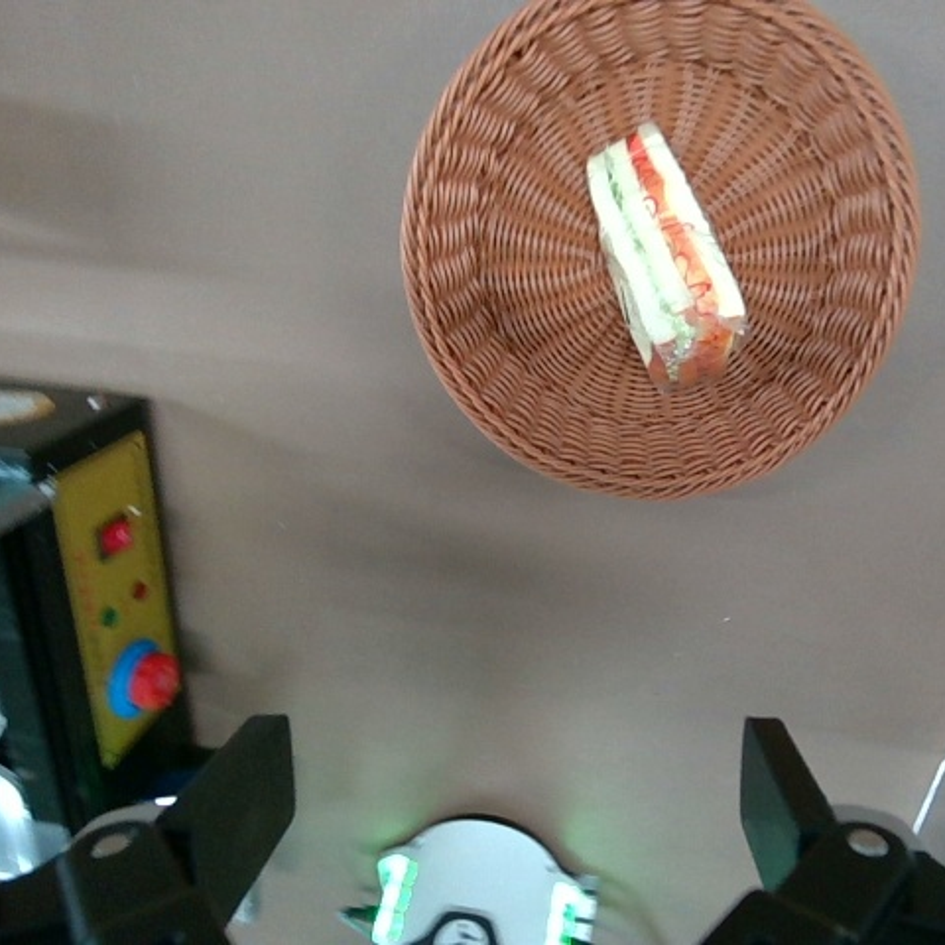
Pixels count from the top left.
Question: If we only count the gripper's forward direction, how far is the basket at 778,119 from the fingertips? Measure in m. No need to be exact. Digits only.
Answer: 0.32

Question: How far left or right should I steer the arm to line up with the basket at 778,119? Measure in m. No need to be exact. Digits only. Count right as positive.
Answer: +0.13

Question: in my own camera frame should I move up or down so I'm pointing straight at the basket at 778,119
Answer: up

